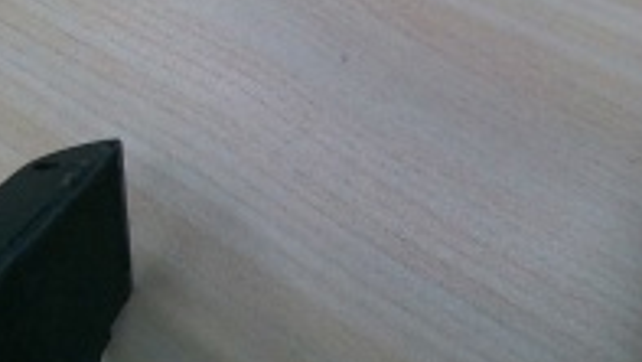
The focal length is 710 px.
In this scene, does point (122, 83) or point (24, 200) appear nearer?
point (24, 200)

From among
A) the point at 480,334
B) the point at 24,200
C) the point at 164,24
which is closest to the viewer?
the point at 24,200

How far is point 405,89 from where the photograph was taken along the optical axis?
115 millimetres

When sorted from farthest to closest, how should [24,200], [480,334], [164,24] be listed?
[164,24] → [480,334] → [24,200]

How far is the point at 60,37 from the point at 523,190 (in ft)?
0.27

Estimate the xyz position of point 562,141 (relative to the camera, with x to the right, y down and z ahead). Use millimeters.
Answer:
(38, -6, 110)

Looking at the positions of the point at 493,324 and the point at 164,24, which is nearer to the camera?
the point at 493,324

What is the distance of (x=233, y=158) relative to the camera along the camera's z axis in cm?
11.1

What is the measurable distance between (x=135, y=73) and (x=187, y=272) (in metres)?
0.04

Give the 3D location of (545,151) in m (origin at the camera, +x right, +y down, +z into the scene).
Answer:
(0.035, -0.005, 0.110)

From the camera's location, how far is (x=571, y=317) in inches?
3.91

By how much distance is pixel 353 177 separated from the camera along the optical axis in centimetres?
10.9

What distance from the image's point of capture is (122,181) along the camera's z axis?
0.08 metres

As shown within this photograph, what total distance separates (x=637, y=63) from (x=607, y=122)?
1.3cm

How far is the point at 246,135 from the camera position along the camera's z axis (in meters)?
0.11

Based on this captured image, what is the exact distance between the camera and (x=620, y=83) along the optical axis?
114 millimetres

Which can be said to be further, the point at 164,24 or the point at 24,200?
the point at 164,24

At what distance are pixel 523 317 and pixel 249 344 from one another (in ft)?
0.12

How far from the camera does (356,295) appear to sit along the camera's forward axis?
0.10m

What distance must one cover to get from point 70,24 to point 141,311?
0.05 m

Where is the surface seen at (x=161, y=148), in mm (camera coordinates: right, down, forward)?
(-25, -5, 112)

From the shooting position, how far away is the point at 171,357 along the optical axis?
0.326ft

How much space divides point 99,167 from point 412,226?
47mm
